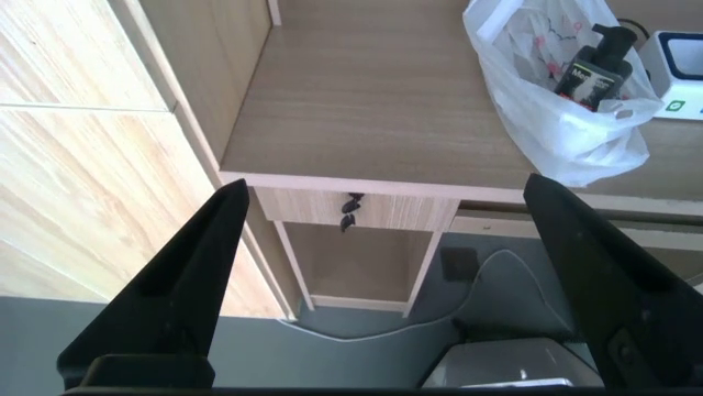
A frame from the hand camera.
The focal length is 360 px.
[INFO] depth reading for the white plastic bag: 0.59 metres
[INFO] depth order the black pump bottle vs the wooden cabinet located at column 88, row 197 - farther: the wooden cabinet
